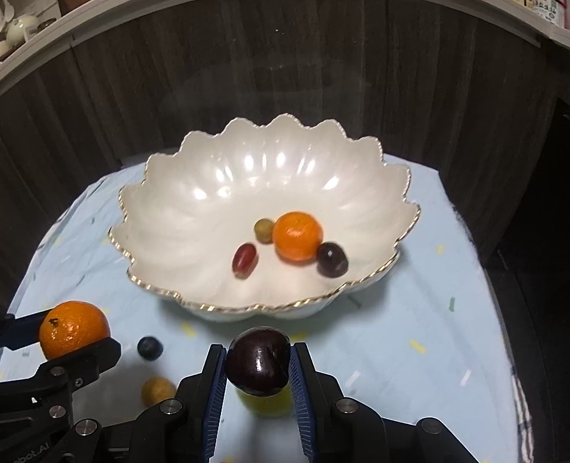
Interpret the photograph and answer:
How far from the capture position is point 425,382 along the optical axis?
176 mm

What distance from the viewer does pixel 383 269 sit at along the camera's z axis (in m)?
0.18

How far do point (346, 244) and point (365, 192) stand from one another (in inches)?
2.66

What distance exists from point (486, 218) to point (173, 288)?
0.79m

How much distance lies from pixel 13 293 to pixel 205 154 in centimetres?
74.8

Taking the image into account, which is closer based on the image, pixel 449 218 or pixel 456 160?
pixel 449 218

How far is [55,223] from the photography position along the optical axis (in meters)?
0.36

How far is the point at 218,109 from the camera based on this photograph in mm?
518

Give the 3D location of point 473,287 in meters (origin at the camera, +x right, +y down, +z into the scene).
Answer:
(0.181, 0.045, 0.228)

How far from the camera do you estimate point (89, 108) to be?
483 millimetres

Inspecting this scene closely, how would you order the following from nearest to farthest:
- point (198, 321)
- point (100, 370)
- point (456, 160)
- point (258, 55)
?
point (100, 370), point (198, 321), point (258, 55), point (456, 160)

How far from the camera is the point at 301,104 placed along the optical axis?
1.671 feet

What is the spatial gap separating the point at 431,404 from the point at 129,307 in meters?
0.28

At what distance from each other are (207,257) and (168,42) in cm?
42.3

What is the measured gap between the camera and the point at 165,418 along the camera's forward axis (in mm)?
60

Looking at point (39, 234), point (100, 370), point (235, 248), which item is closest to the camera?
point (100, 370)

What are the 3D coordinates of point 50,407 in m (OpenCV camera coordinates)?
(-0.088, 0.063, 0.065)

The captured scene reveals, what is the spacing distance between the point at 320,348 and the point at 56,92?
2.339ft

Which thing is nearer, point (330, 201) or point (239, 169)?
point (330, 201)

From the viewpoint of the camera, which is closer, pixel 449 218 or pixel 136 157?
pixel 449 218

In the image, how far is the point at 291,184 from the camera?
348mm

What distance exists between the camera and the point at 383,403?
0.17m

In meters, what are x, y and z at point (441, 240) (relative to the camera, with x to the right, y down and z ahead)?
(0.167, 0.003, 0.275)
